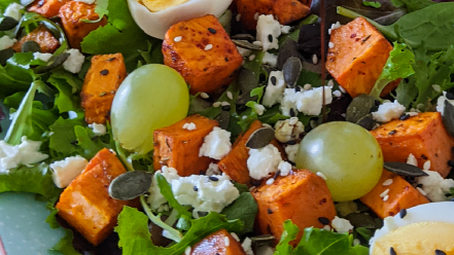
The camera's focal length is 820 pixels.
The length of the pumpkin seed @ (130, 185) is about 0.6 in.
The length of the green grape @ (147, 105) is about 1.3 in.
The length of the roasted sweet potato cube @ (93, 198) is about 1.2 in.
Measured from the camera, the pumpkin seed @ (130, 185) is 11.3 in away.
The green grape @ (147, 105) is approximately 0.9 in in width.
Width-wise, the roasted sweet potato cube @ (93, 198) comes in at 0.9 in.
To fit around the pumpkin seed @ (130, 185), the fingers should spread 0.4 in.
